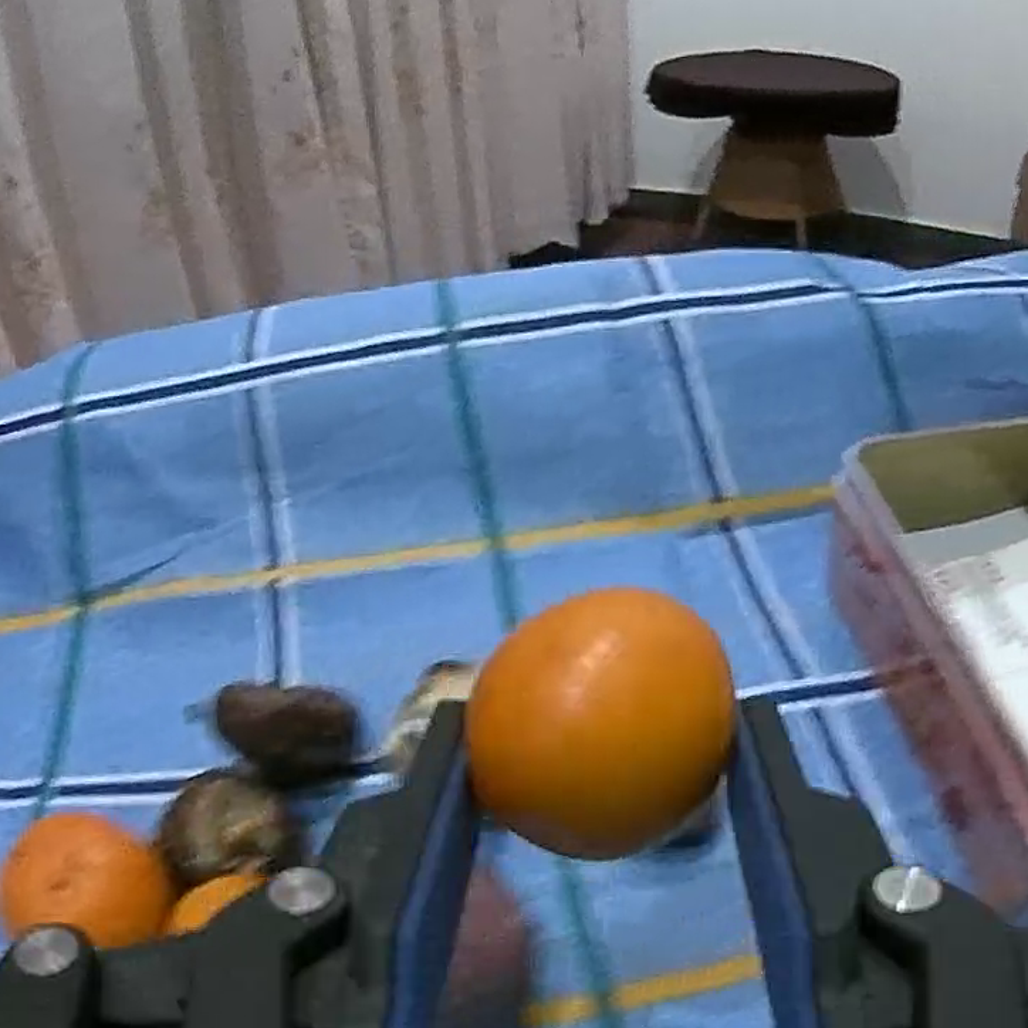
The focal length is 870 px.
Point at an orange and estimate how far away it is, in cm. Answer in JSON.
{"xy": [602, 706], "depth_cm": 9.8}
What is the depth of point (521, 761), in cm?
9.8
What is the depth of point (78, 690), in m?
0.24
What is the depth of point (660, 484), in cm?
29.8
